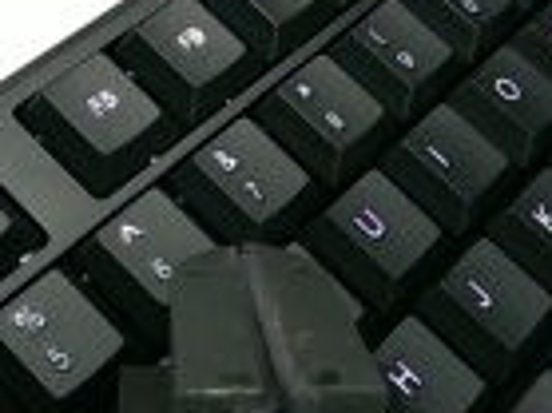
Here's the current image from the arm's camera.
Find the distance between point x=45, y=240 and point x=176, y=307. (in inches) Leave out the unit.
1.5
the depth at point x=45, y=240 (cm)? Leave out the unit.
11.9
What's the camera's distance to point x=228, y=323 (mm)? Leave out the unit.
86
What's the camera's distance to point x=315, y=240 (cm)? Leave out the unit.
12.7
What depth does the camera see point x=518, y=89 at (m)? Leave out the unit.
0.150
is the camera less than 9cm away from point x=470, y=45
nope
